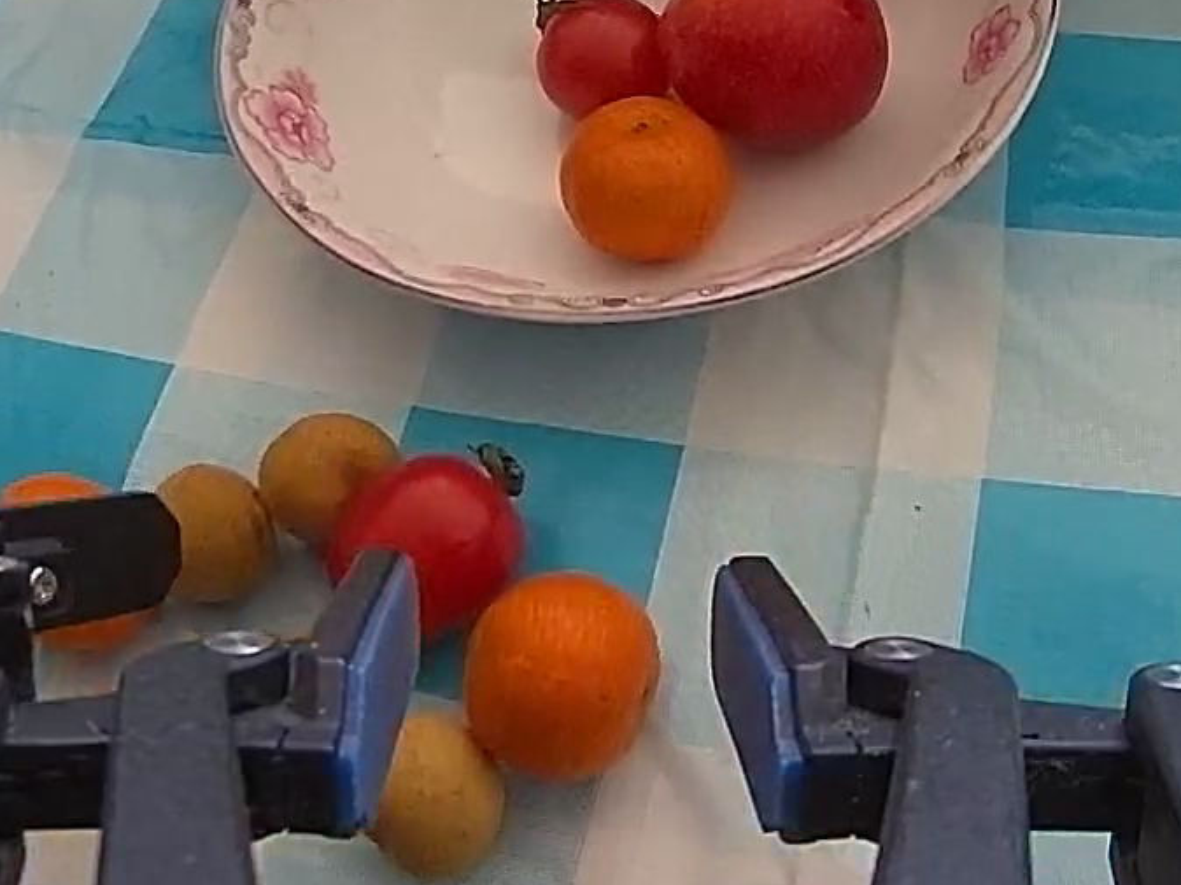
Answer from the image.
If the photo were rotated 90 degrees clockwise, which would be further left: the cherry tomato @ (444, 516) or the small orange @ (649, 176)?
Answer:
The cherry tomato
Wiping the photo from its left edge toward its right edge, which gets reached sooner, the cherry tomato @ (444, 516) or the small orange @ (649, 176)?
Answer:
The cherry tomato
Which should a helper touch first if told to work through the objects from right to left in this photo, the small orange @ (649, 176) or the cherry tomato @ (444, 516)?
Answer:
The small orange
Hit the white floral plate @ (375, 41) sideways toward the nearest side edge of the frame. Which way is that, right or left?
Answer:
Left
